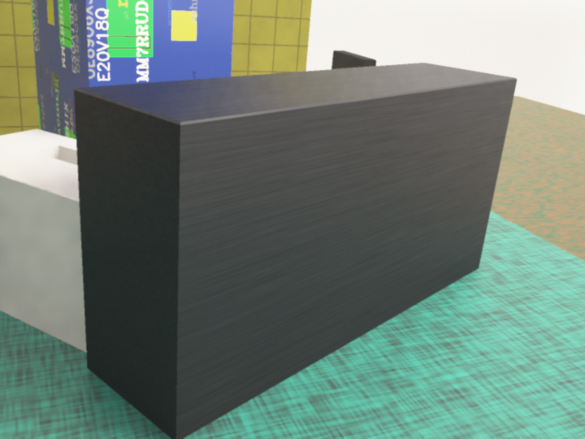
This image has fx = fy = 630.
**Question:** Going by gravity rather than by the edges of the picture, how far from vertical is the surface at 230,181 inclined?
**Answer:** 0°

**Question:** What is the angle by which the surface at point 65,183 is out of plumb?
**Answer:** 90°

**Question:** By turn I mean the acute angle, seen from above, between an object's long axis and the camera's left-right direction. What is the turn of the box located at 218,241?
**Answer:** 47°

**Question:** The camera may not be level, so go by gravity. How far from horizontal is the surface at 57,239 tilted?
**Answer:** 90°

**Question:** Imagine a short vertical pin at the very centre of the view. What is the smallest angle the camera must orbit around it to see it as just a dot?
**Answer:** 69°

